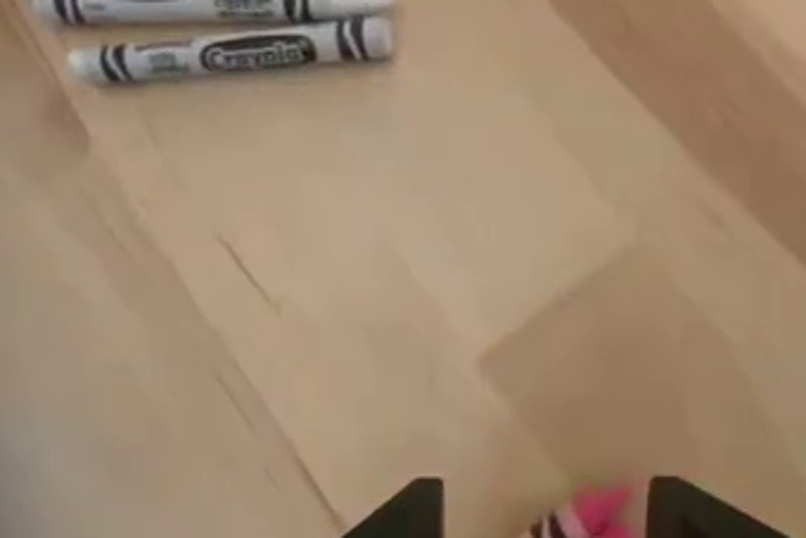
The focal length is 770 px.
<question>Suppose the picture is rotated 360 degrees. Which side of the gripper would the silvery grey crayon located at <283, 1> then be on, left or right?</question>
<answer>Left.</answer>
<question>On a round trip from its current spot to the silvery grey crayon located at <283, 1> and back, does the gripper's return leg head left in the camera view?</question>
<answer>No.</answer>
